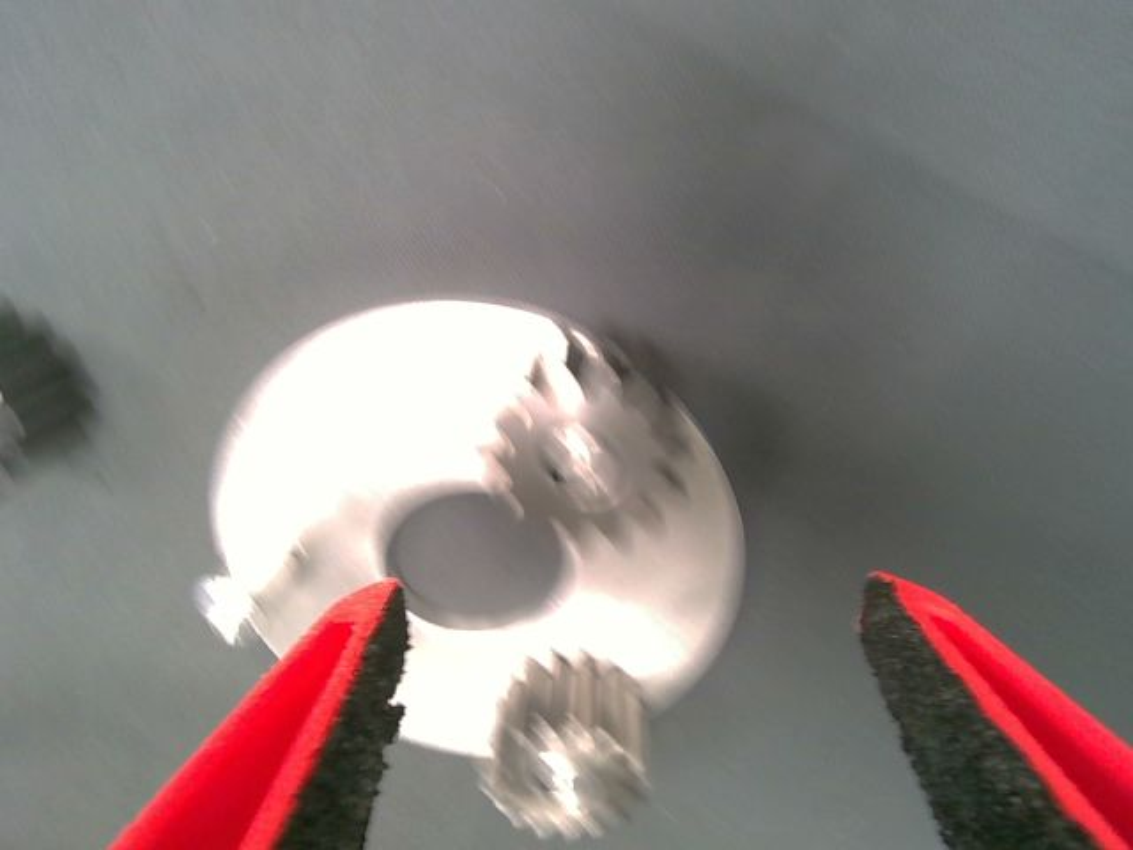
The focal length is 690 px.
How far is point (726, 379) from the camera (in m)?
0.161
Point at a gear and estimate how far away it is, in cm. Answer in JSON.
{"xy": [563, 774], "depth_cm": 17.4}
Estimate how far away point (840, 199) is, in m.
0.143
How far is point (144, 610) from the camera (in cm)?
19.8
